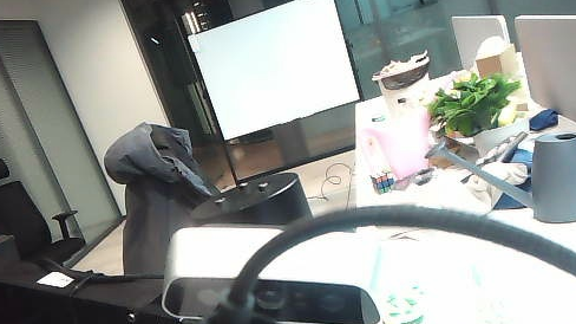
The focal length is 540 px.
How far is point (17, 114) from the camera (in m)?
4.89
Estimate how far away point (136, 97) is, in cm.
559.4
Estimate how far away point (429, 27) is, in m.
5.20
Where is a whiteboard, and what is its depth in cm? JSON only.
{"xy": [274, 66], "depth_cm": 438.0}
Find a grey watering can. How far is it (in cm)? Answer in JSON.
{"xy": [570, 194], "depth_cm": 112.0}
